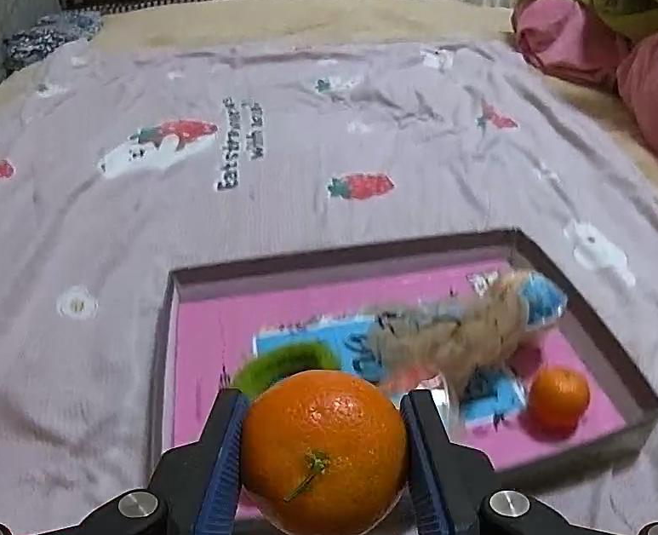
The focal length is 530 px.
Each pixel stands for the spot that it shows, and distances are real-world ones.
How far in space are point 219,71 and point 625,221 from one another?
693 millimetres

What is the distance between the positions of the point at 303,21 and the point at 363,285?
1.078 meters

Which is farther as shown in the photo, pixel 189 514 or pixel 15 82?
pixel 15 82

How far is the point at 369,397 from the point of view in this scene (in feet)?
0.350

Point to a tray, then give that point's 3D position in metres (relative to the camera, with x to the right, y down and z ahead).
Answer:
[618,365], at (0.200, 0.067, 0.321)

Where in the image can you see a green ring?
(283, 365)

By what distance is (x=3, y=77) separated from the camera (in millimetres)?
1106

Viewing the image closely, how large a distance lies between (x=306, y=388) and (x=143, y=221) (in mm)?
441

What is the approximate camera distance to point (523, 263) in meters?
0.438

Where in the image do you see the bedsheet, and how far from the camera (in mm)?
(15, 297), 399 mm

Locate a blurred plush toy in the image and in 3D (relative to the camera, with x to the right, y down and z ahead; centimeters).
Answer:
[466,336], at (8.4, 4.2, 31.0)

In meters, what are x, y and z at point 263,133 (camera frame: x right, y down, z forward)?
(-0.085, -0.174, 0.664)

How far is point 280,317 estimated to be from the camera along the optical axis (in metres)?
0.404

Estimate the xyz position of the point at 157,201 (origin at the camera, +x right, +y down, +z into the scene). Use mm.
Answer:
(-182, -70, 532)

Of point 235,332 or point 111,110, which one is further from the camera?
point 111,110

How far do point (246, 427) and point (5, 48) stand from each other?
4.694 feet

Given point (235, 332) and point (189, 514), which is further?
point (235, 332)

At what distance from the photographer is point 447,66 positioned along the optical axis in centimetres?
89.1

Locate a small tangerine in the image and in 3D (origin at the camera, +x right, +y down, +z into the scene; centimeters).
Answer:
(560, 397), at (14.1, 7.9, 29.1)

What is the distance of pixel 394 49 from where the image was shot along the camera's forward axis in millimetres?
960

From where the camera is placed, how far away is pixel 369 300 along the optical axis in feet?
1.370

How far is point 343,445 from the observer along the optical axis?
0.322 ft
